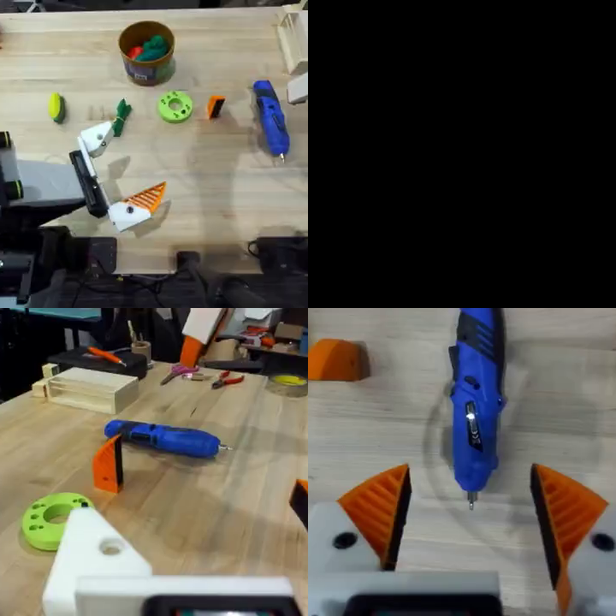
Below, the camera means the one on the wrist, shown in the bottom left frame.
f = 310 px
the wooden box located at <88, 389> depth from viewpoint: 68.8 cm
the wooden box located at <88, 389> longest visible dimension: 21.3 cm
